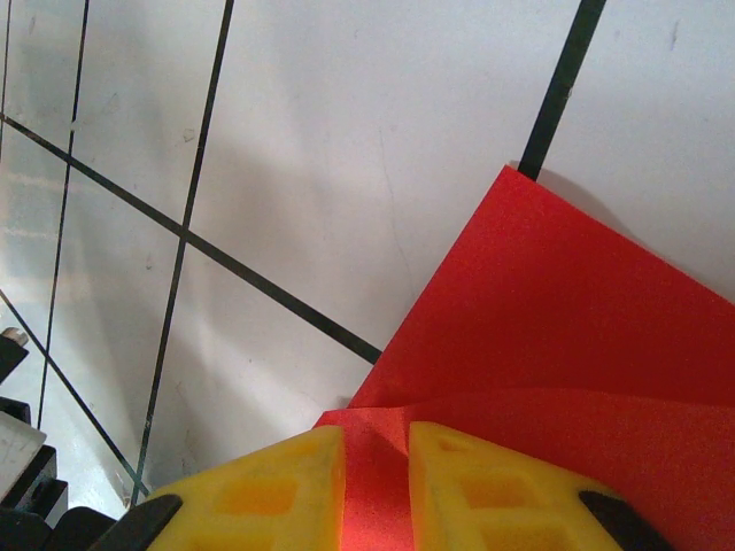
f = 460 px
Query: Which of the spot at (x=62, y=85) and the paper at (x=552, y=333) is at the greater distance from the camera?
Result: the spot at (x=62, y=85)
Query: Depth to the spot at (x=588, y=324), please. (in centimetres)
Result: Somewhere near 7.0 cm.
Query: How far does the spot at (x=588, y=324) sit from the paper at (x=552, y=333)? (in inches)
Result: The distance is about 0.2 in.
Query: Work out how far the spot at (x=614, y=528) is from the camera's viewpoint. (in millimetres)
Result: I'd estimate 55 mm.
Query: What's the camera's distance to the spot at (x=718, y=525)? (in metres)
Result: Roughly 0.062 m from the viewpoint.
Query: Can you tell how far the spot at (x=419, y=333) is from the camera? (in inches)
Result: Approximately 3.5 in.
